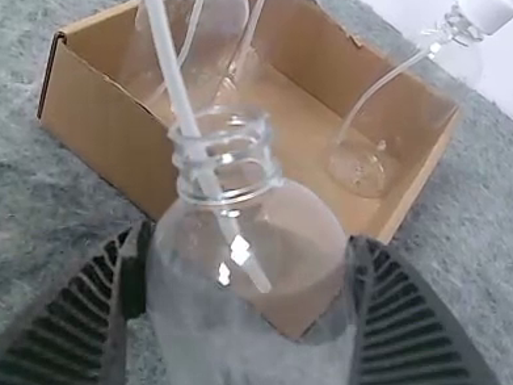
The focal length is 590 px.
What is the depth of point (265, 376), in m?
0.117
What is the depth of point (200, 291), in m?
0.115
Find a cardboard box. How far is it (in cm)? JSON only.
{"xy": [320, 71], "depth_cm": 35.5}
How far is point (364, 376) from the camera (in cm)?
8.9
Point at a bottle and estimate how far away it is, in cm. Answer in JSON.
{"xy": [256, 360], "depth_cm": 11.6}
